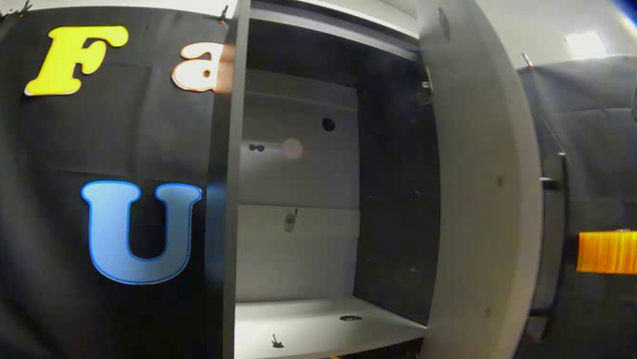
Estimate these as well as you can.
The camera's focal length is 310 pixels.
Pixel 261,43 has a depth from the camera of 536 mm.
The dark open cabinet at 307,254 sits 669 mm from the camera.
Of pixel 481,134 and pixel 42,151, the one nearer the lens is pixel 481,134.
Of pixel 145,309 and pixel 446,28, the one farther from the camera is pixel 145,309.
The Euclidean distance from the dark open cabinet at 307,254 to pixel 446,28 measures 631 mm.
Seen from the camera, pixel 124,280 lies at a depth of 607 mm.
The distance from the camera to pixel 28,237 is 478 mm.
